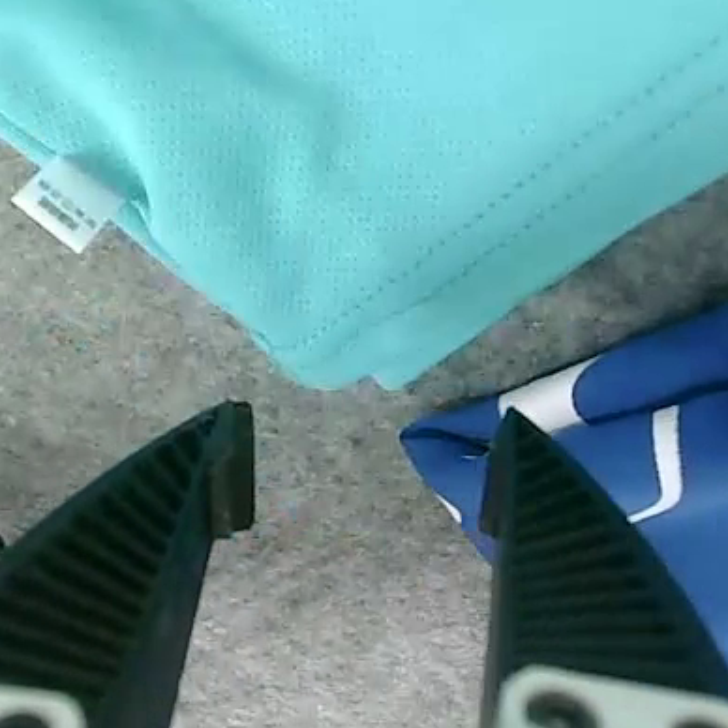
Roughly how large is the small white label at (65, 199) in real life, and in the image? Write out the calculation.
Real span: about 1.5 cm
Opposite edges: (36, 175), (100, 227)
Span in pixels = sqrt((100 - 36)^2 + (227 - 175)^2) = 82 px
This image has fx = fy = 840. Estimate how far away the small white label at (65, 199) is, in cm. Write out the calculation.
Depth = focal length * real span / span in pixels = 840 * 1.5 / 82 = 15.4 cm
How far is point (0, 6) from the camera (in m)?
0.15
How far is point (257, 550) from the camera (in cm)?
21.9
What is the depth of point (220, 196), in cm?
16.2
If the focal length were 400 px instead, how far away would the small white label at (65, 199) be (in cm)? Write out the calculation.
Depth = focal length * real span / span in pixels = 400 * 1.5 / 82 = 7.3 cm
